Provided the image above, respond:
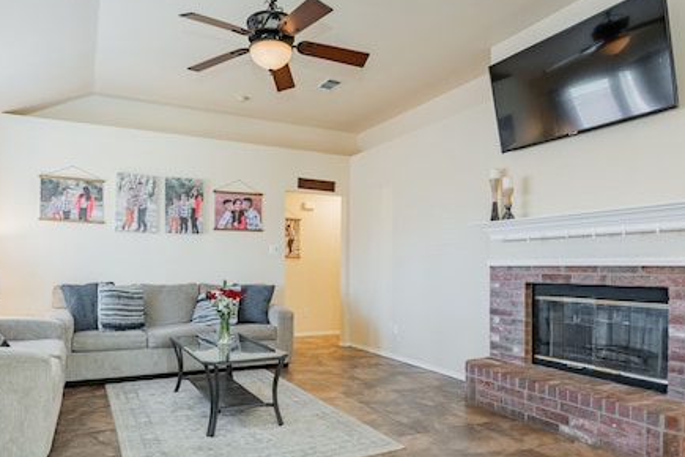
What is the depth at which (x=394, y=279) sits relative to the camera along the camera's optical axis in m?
5.67

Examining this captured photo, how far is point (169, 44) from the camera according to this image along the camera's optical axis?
13.0 ft

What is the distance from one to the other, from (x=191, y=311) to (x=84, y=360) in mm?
1265

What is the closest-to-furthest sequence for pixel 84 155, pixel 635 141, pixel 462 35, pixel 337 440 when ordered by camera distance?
pixel 337 440
pixel 635 141
pixel 462 35
pixel 84 155

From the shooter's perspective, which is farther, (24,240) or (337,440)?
(24,240)

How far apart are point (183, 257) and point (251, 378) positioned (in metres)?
1.84

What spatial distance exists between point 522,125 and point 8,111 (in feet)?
16.3

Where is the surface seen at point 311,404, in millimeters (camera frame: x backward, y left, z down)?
(-3543, 255, 1384)

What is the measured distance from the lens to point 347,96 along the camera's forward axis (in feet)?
17.6

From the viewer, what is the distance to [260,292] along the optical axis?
16.9 ft

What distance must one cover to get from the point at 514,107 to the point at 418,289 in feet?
7.05

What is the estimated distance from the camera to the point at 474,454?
2.74m

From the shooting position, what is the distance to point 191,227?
17.7 ft

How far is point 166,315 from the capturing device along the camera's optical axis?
4808 mm

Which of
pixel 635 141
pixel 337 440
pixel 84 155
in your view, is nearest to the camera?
pixel 337 440

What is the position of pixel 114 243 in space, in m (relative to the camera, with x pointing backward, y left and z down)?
(-4.98, 2.58, 0.17)

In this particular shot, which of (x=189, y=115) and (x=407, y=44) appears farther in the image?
(x=189, y=115)

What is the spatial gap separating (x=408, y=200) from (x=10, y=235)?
4332 mm

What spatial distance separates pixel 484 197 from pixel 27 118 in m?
4.72

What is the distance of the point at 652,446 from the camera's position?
268cm

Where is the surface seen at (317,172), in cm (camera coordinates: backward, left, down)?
(-635, 37, -74)

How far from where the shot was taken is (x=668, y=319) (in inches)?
121
